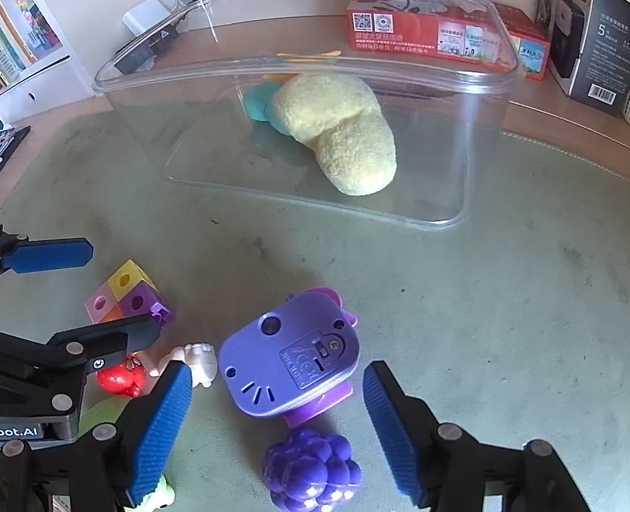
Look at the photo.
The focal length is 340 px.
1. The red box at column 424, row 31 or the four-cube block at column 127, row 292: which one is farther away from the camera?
Between the red box at column 424, row 31 and the four-cube block at column 127, row 292, the greater distance from the camera belongs to the red box.
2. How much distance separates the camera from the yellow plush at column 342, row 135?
The camera's distance to the yellow plush at column 342, row 135 comes out to 16.2 cm.
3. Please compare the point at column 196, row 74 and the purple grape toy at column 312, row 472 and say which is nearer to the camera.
Weighing the point at column 196, row 74 against the purple grape toy at column 312, row 472 for camera distance, the nearer is the purple grape toy at column 312, row 472.
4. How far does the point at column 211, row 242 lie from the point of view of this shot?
Measured from the camera, the point at column 211, row 242 is 19.3 cm away.
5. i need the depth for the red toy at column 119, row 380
The z-distance from the camera to the red toy at column 119, row 380 is 13.5 cm.
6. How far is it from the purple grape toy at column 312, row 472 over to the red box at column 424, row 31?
The actual distance between the purple grape toy at column 312, row 472 and the red box at column 424, row 31 is close to 35.4 cm.
